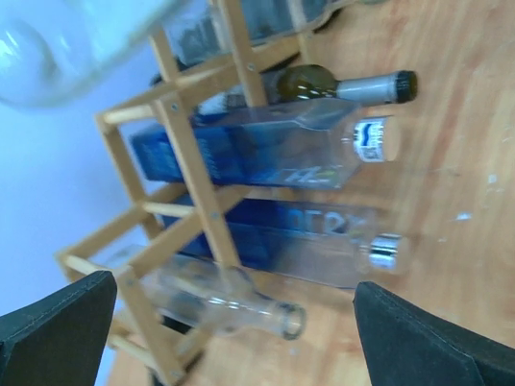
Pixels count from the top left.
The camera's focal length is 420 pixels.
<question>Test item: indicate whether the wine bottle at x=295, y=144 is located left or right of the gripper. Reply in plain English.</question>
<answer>Right, that's it.</answer>
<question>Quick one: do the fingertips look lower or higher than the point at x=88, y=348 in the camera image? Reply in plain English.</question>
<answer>The fingertips are higher in the camera image.</answer>
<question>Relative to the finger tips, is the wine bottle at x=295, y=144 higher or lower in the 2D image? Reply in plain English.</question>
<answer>In the 2D image, the wine bottle at x=295, y=144 appears higher than the finger tips.</answer>
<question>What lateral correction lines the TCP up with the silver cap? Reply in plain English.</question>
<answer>Close to 12 centimeters to the right.</answer>
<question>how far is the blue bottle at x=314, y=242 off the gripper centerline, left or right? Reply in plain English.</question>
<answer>For the blue bottle at x=314, y=242: 7 centimeters to the right.</answer>
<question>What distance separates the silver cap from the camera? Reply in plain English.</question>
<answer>Estimated at 34 centimeters.</answer>
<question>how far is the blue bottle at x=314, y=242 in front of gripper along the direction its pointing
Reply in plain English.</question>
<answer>About 17 centimeters.</answer>
